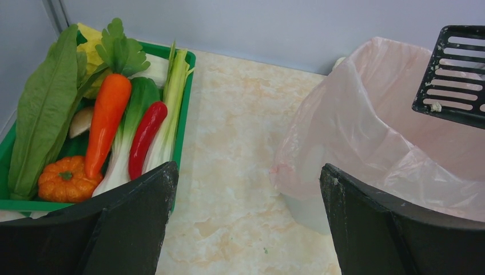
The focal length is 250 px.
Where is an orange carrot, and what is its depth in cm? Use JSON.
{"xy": [115, 89], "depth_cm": 39.0}
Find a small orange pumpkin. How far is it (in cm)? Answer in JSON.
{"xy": [66, 186], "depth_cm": 33.5}
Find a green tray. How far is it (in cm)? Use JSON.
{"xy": [75, 146], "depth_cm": 40.6}
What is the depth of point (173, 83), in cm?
46.0
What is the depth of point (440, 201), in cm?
21.6
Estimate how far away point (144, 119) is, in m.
0.40
